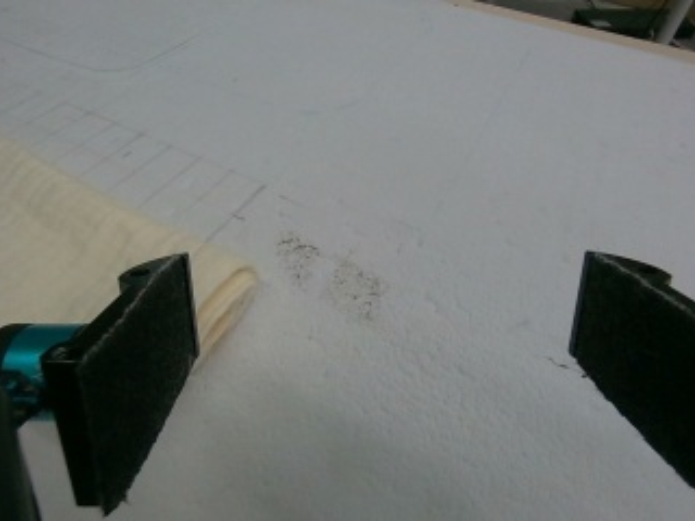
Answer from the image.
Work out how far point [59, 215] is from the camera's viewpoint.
7.0 in

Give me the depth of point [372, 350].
6.5 in

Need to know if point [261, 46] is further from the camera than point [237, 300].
Yes

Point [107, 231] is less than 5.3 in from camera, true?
No

